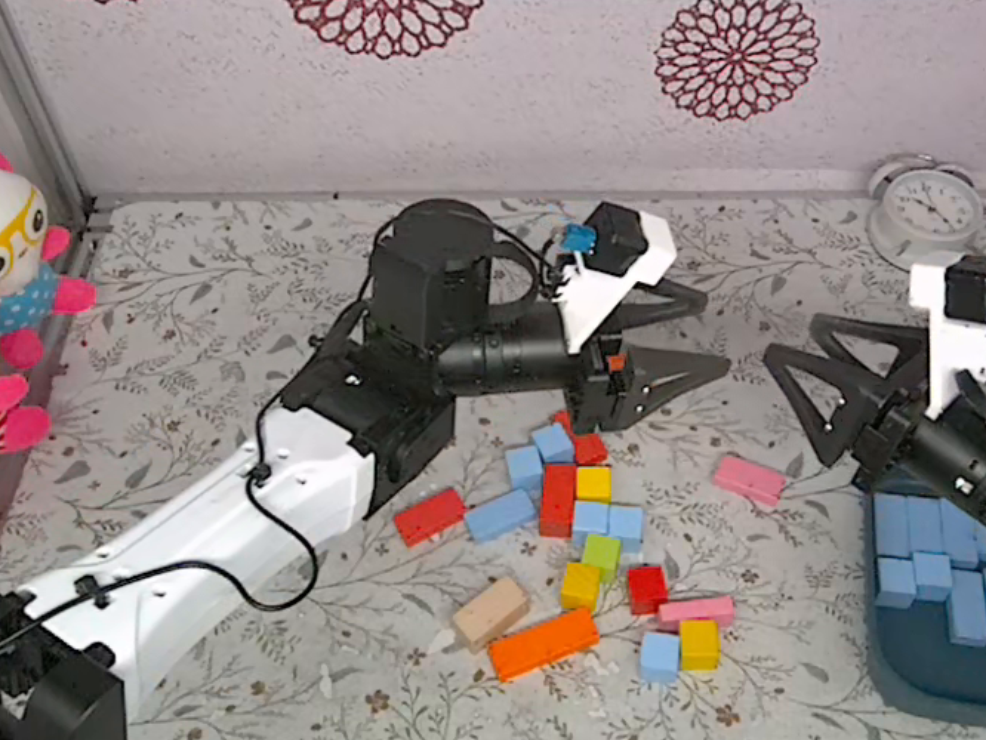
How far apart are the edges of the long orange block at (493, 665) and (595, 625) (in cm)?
9.1
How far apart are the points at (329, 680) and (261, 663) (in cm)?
6.1
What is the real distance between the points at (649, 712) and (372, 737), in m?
0.220
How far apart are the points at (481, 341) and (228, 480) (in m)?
0.178
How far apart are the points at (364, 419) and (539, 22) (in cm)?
63.6
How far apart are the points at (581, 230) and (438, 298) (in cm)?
8.8
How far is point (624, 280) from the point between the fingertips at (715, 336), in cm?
11.3
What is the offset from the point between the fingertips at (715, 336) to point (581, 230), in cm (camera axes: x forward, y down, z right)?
-10.0, -6.2, -9.0
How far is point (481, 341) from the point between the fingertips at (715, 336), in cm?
15.9
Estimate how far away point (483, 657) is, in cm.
90.1
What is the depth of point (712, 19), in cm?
112.0
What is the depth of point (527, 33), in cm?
112.4
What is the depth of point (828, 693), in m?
0.891
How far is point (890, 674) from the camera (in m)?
0.829
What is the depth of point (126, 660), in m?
0.454
